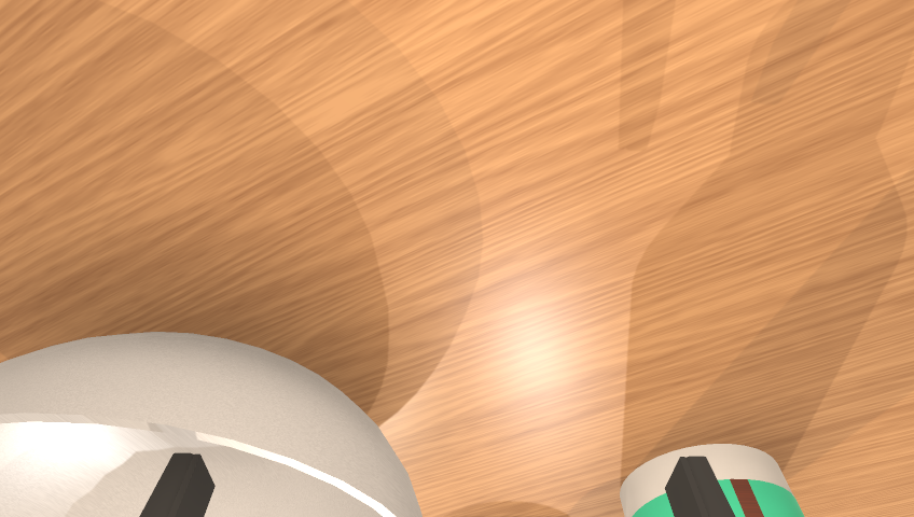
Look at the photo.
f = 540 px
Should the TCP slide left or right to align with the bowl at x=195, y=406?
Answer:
left
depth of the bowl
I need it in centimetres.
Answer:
11.7
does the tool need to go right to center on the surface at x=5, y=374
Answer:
No.
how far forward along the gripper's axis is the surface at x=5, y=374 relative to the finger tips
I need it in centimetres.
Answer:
1.1
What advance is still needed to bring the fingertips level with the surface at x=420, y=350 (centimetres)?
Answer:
5.4
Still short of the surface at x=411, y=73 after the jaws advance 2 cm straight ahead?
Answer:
Yes.
